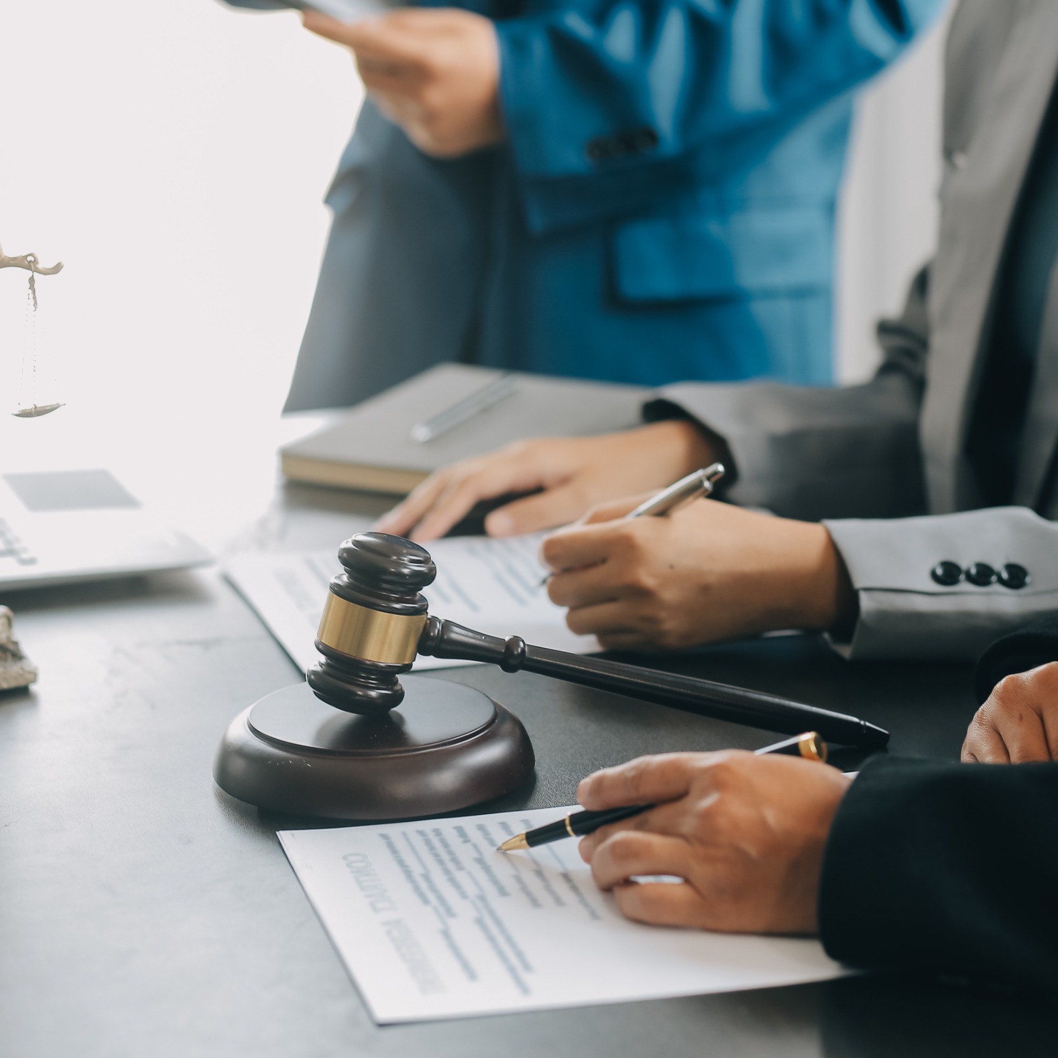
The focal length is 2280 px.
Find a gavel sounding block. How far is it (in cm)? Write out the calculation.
Location: (373, 752)
Endpoints: (217, 759), (531, 746)
Apparent size = sqrt((531 - 217)^2 + (759 - 746)^2) = 314 px
Actual size ≈ 12.6 cm
Distance from the camera = focal length * actual size / apparent size = 2280 * 12.6 / 314 = 91.5 cm
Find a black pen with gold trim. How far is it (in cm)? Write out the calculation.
Location: (630, 811)
Endpoints: (497, 849), (824, 741)
Apparent size = sqrt((824 - 497)^2 + (849 - 741)^2) = 344 px
Actual size ≈ 13.0 cm
Distance from the camera = focal length * actual size / apparent size = 2280 * 13.0 / 344 = 86.2 cm
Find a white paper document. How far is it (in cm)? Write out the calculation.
Location: (508, 927)
Endpoints: (303, 889), (841, 974)
Apparent size = sqrt((841 - 303)^2 + (974 - 889)^2) = 545 px
Actual size ≈ 19.6 cm
Distance from the camera = focal length * actual size / apparent size = 2280 * 19.6 / 545 = 82.0 cm
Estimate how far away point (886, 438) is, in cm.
142.5
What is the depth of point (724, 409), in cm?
140.9
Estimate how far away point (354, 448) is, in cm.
148.5
